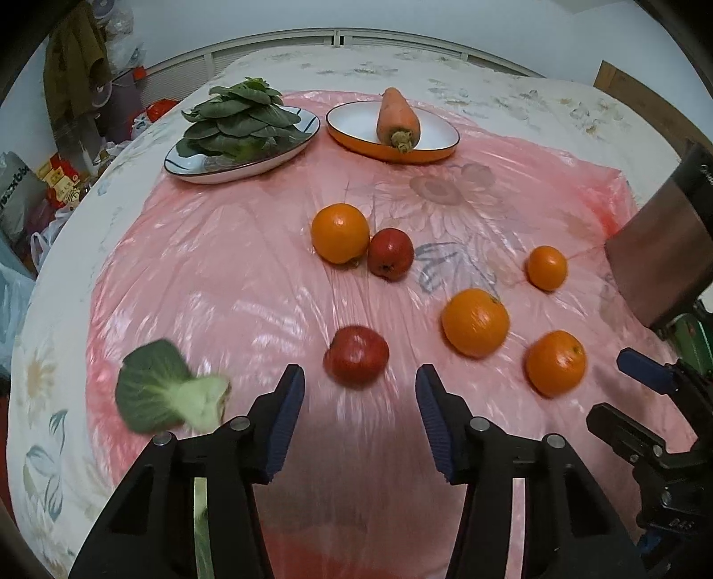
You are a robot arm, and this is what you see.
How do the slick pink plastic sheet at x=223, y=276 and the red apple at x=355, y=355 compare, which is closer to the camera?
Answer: red apple
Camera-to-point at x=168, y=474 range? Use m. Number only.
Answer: 0.048
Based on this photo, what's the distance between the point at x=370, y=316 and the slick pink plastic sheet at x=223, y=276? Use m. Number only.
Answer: 0.100
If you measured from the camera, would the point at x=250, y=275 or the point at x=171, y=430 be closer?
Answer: point at x=171, y=430
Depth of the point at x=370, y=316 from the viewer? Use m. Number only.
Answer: 0.167
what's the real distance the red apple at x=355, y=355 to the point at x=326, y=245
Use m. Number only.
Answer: 0.075
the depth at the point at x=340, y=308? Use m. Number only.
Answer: 0.167
